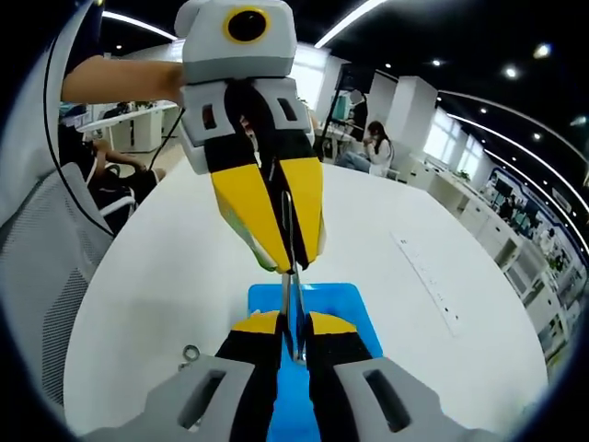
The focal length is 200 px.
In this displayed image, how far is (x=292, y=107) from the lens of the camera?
104 mm

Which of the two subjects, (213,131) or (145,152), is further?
(145,152)

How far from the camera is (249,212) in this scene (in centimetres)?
7.5

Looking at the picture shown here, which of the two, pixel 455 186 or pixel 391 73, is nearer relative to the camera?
pixel 455 186

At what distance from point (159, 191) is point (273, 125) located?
407 millimetres

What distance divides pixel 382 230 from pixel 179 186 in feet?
1.644

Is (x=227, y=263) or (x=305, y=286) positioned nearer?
(x=305, y=286)

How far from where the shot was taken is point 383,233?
0.430m

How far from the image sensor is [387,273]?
32.0 centimetres

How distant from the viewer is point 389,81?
3.307 metres

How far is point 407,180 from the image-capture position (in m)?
3.335

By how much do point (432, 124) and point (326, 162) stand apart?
3.675 m

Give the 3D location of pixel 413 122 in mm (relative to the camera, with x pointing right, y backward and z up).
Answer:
(2442, -3087, 2148)

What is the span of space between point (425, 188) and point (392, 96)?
2695 millimetres

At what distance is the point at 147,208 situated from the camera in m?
0.307

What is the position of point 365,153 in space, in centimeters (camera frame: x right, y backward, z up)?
(84.3, -213.9, 87.2)

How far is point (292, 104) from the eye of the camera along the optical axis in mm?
105
